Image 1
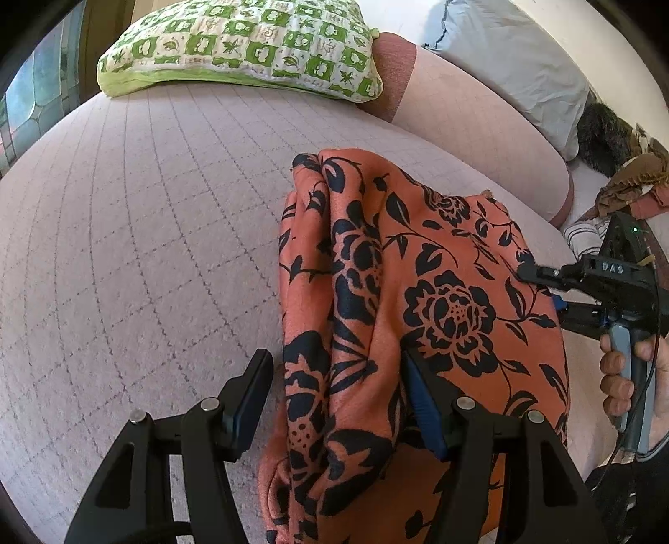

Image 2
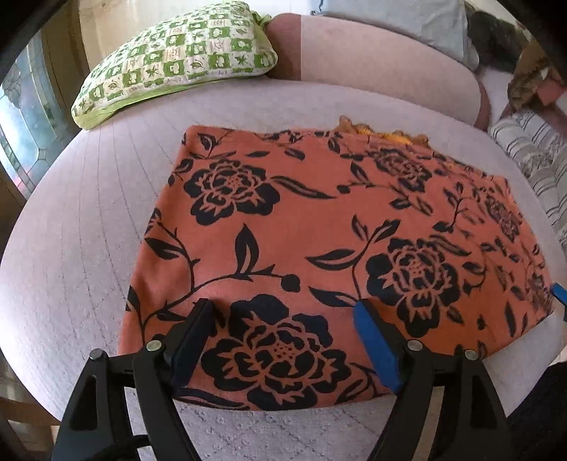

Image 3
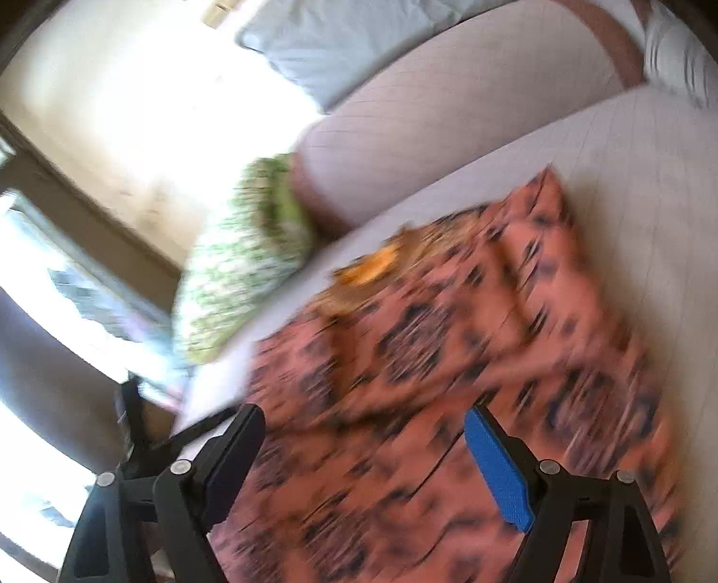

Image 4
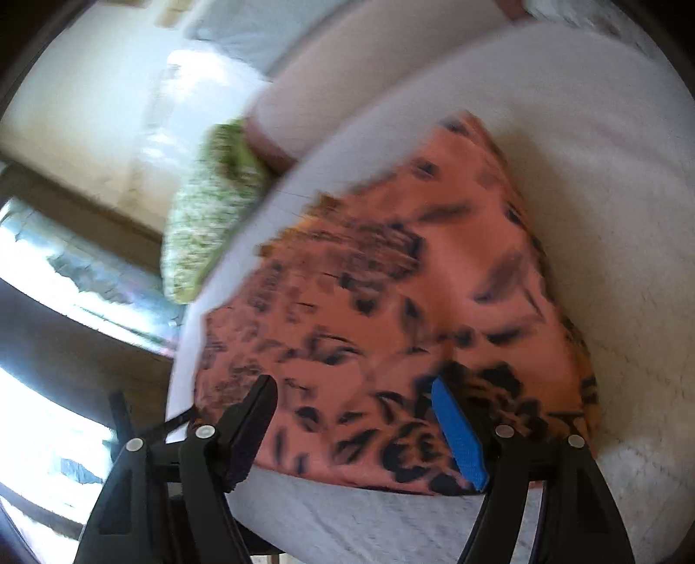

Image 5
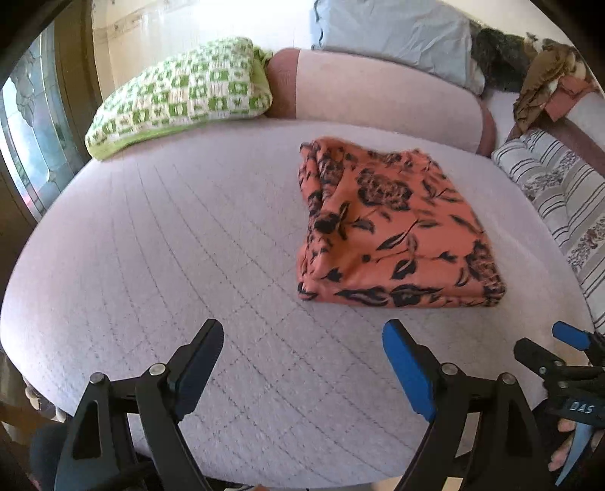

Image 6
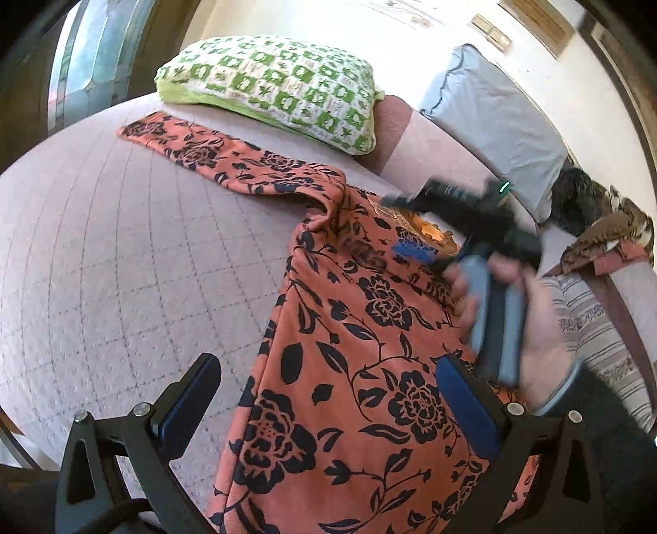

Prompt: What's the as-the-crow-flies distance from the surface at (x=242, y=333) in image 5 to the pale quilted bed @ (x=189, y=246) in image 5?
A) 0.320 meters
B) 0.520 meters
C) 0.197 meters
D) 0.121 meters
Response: D

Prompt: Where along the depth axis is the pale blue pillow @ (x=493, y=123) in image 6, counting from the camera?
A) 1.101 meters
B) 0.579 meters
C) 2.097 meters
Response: B

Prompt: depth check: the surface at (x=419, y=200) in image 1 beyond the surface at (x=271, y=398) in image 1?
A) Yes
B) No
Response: A

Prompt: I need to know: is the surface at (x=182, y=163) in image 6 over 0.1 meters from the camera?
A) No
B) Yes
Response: B

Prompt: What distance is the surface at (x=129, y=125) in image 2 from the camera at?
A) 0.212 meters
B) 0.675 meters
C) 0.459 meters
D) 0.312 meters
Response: D

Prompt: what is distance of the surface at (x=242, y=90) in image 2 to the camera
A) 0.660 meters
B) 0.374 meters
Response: B

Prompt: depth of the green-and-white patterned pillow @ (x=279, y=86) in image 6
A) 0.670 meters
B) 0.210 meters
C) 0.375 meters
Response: C

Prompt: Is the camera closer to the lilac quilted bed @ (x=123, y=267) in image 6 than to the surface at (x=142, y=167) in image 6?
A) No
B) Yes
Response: B

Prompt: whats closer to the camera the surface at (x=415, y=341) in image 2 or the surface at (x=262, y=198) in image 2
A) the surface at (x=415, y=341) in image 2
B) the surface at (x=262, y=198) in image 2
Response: A

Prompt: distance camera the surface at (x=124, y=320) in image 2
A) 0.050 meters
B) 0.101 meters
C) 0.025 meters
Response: B

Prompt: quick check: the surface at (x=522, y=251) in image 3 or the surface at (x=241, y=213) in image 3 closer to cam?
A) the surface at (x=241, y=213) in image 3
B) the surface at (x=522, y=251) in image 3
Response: B

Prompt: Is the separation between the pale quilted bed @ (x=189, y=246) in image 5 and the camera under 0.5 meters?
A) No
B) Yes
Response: B

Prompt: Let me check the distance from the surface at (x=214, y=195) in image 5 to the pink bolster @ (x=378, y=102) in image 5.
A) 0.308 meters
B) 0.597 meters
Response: B

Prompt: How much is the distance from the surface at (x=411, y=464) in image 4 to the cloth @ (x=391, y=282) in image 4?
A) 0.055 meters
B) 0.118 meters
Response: B

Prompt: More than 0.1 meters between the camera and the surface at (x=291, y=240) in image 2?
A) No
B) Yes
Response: B

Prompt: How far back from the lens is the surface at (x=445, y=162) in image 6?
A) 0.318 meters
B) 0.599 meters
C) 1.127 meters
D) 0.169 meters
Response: B

